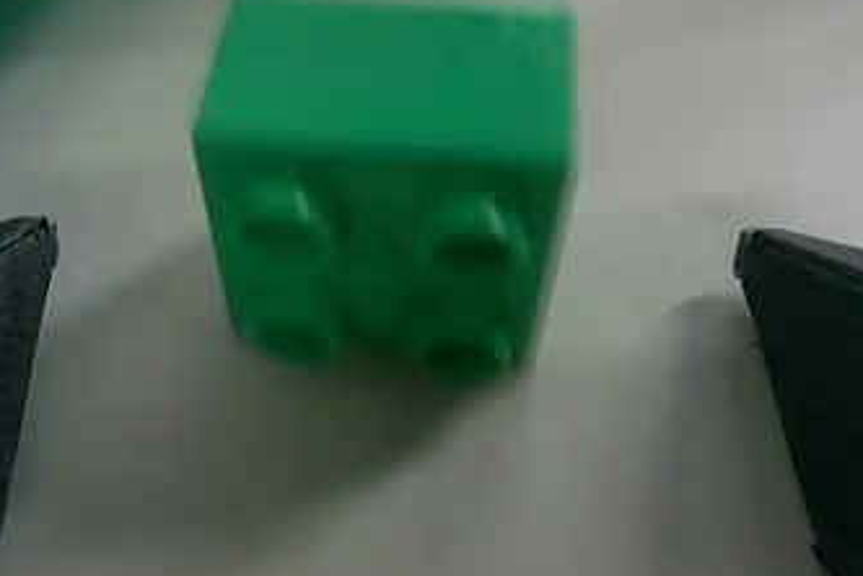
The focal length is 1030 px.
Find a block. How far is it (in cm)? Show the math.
Location: (387, 177)
Endpoints: (200, 177), (568, 199)
Span in the image = √((568 - 200)² + (199 - 177)²) = 369 px
Actual span ≈ 3.3 cm
Depth = focal length × actual span / span in the image = 1030 × 3.3 / 369 = 9.2 cm
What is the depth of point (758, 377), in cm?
11.0
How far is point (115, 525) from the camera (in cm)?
10.3
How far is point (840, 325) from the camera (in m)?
0.08
